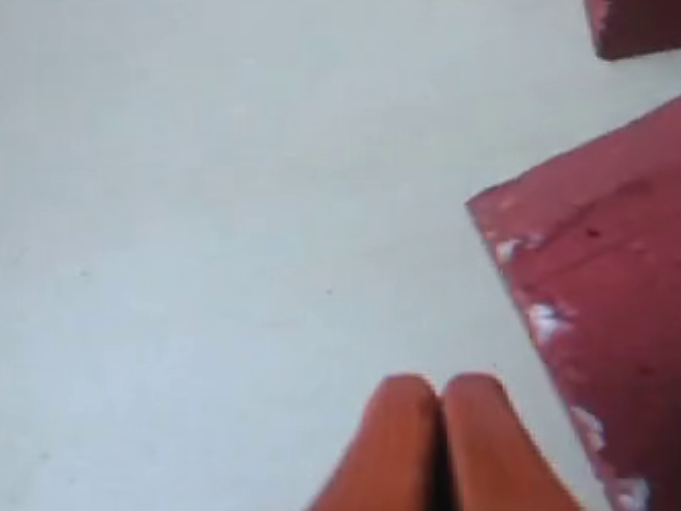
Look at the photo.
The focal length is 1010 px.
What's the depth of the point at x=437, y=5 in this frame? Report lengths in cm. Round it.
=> About 27 centimetres from the camera.
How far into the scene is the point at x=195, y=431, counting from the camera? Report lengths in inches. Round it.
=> Its depth is about 10 inches.
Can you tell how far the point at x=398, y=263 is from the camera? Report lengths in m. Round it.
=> It's roughly 0.26 metres from the lens.
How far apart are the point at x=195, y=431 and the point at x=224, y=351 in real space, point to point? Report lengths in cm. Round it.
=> I'd say 2 centimetres.
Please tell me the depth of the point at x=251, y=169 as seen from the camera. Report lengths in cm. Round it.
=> It's roughly 27 centimetres from the lens.
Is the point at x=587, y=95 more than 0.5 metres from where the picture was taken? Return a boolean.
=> False
